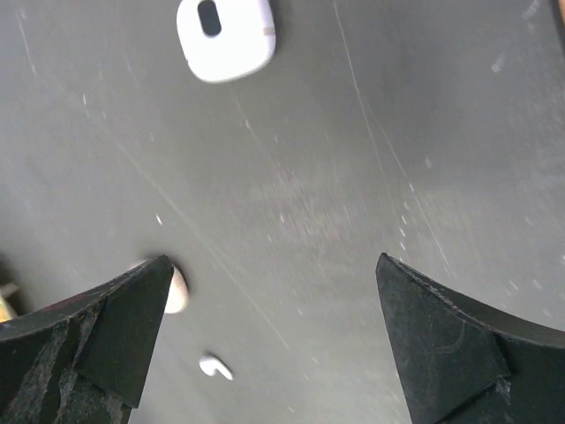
Say whether the arm needs to shift left or right to align with the white charging case seen at x=226, y=35.
left

Please estimate how far the white charging case seen at x=226, y=35 lies ahead of the gripper tips along its pointing axis. Use mm.
96 millimeters

